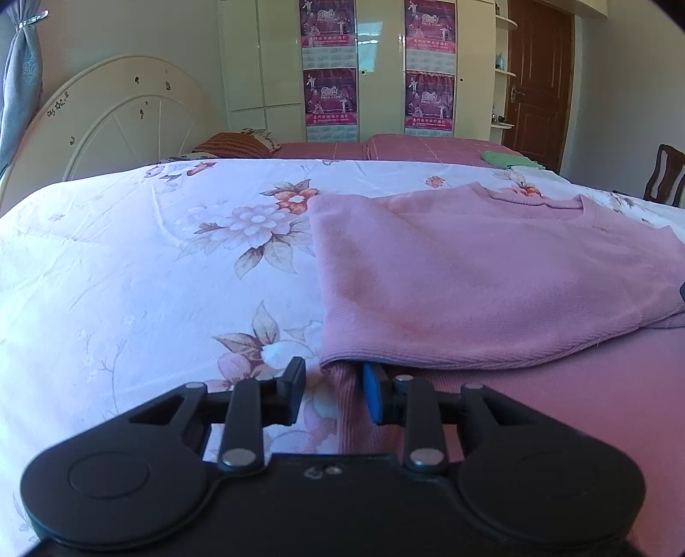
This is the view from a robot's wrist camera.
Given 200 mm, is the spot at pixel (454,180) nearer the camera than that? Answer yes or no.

No.

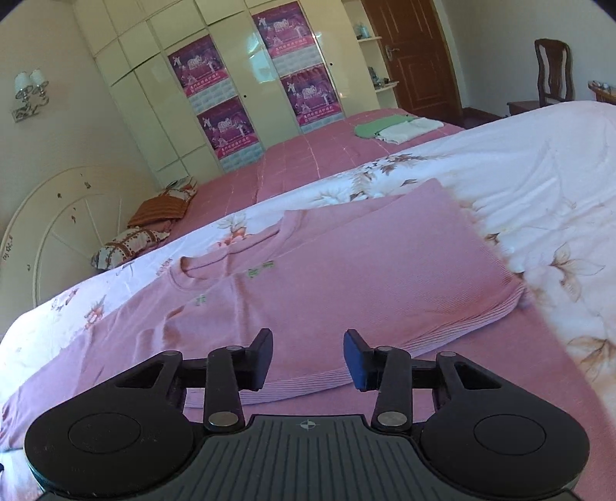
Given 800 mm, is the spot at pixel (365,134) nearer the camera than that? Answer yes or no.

No.

